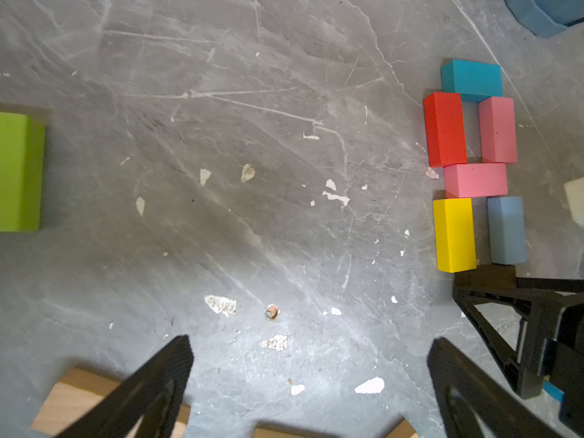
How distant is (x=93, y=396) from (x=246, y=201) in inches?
5.35

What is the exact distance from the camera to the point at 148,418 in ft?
0.29

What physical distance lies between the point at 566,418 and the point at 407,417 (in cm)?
11.2

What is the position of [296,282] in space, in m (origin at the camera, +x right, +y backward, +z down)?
(0.004, -0.189, 0.045)

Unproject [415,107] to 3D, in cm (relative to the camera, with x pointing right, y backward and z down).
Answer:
(11.6, -21.9, -9.7)

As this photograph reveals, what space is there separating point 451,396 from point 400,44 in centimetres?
25.2

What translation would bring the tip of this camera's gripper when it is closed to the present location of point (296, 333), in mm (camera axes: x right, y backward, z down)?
(-2, -92, 33)

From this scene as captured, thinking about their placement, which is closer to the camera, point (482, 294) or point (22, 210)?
point (22, 210)

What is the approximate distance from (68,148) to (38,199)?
1.28 inches

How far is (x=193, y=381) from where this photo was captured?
0.563ft

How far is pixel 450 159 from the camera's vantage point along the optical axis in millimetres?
211

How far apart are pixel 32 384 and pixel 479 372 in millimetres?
225

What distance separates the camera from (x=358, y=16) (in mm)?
206

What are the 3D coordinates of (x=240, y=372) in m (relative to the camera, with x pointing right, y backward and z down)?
(-0.036, -0.179, 0.101)

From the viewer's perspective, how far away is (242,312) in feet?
0.59

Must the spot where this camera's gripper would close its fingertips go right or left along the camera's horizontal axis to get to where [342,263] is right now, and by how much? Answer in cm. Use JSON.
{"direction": "right", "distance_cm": 3.6}

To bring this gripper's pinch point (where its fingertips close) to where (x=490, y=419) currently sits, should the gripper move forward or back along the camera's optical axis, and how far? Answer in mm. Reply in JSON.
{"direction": "back", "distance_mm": 37}

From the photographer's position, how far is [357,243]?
0.20 meters

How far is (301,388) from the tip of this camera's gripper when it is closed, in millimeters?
117

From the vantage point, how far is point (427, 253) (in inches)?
8.62

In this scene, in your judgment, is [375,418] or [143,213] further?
[375,418]

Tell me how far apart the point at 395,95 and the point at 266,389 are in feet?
0.82

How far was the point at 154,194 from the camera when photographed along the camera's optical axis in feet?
0.55

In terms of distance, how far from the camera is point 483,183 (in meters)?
0.22

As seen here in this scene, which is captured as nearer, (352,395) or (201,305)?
(201,305)
